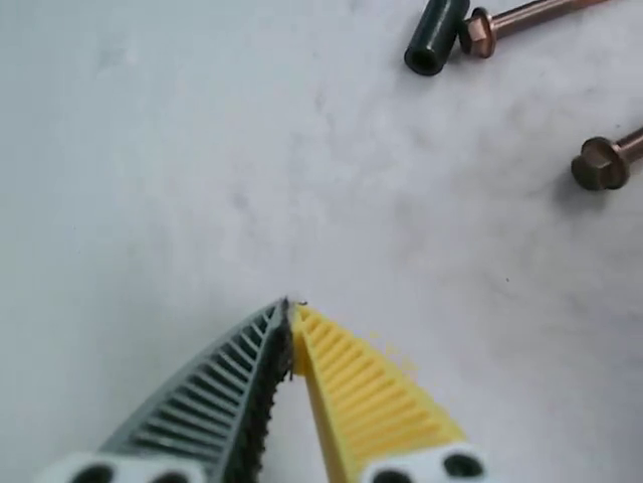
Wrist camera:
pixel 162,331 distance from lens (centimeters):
18.2
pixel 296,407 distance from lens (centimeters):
16.1
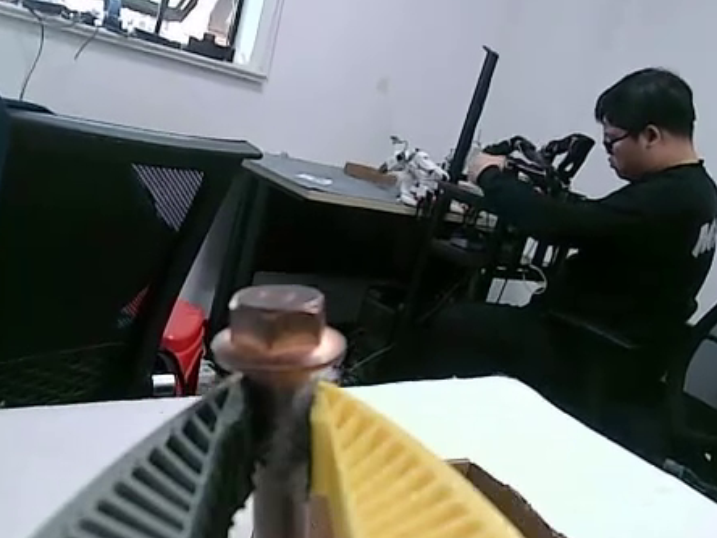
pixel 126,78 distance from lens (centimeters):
199.6
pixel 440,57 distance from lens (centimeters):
254.9
